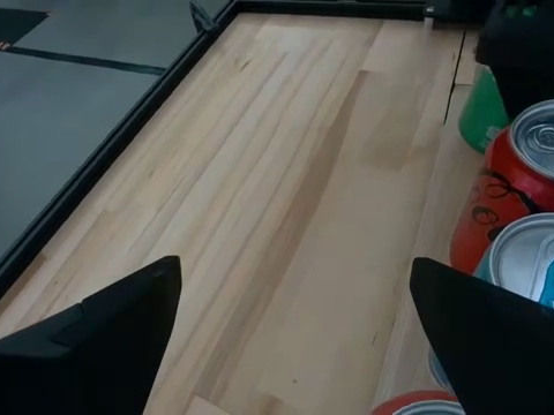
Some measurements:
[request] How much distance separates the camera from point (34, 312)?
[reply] Roughly 36.8 cm from the viewpoint.
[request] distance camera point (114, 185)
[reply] Its depth is about 45.3 cm.
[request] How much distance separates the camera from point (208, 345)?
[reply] Its depth is about 31.8 cm.
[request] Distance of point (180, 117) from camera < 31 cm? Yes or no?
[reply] no
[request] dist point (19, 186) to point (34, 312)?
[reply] About 173.1 cm, straight-line.
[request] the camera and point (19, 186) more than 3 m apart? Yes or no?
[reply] no
